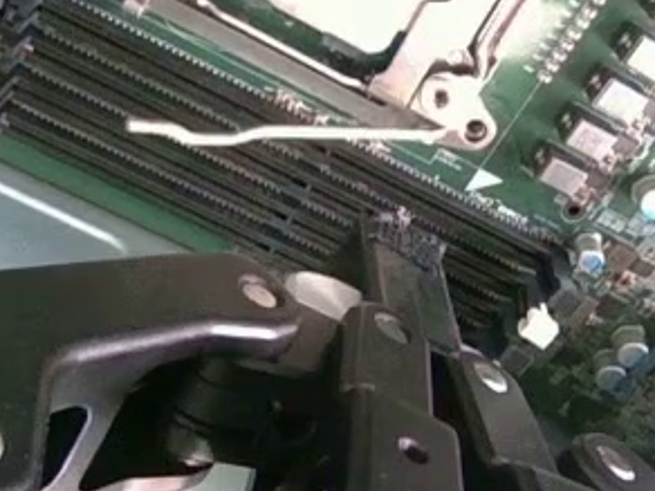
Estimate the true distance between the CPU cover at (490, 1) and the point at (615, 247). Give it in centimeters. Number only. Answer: 7.2
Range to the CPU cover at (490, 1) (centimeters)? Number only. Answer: 18.6
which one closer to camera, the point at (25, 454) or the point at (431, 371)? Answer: point at (25, 454)
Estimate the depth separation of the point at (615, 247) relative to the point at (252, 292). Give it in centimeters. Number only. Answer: 10.6
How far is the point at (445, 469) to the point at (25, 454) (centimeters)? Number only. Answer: 4.3
